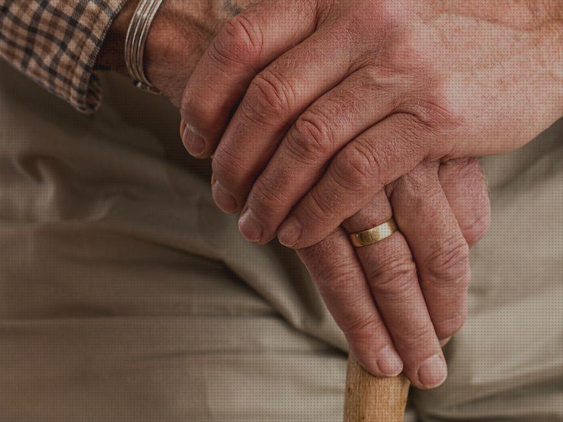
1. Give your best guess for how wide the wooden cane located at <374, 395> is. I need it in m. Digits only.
0.028
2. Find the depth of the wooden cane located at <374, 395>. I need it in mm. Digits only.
536
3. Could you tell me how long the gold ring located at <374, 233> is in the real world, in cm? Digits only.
2.1
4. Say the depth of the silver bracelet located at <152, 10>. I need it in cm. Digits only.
54.9
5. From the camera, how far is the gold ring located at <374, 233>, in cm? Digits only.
52.6
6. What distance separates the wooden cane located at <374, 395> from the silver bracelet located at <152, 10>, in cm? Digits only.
20.2
